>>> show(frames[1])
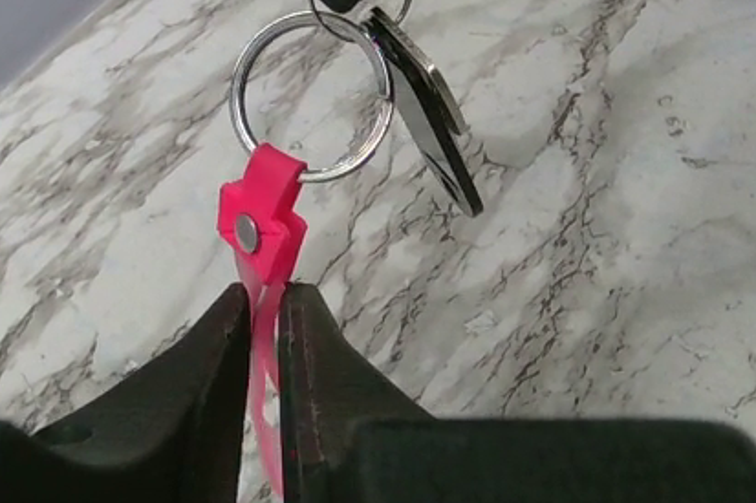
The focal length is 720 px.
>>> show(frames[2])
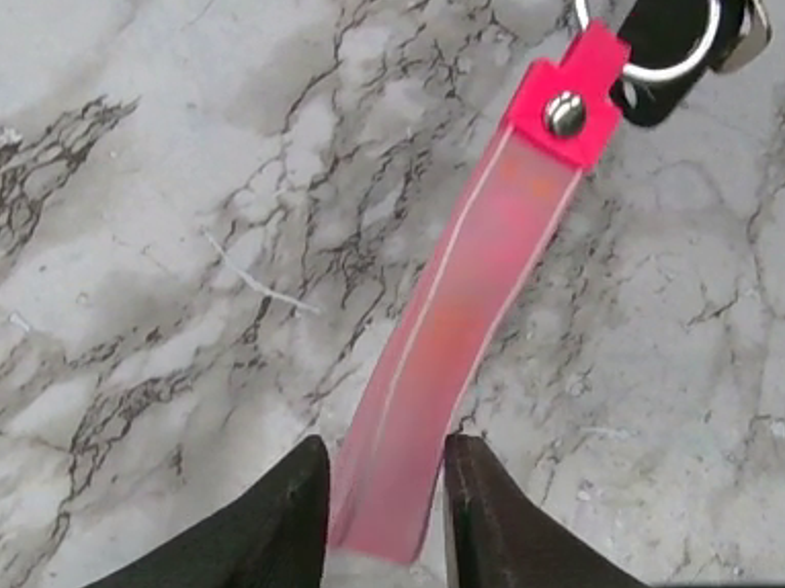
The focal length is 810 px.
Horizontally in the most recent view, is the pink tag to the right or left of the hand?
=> right
